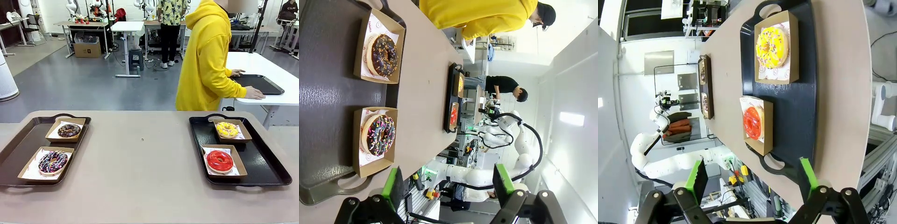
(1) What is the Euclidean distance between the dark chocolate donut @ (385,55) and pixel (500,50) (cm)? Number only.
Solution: 440.8
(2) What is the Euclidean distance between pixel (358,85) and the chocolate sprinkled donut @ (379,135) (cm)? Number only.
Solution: 11.3
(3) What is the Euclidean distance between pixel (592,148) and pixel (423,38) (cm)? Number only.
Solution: 267.2
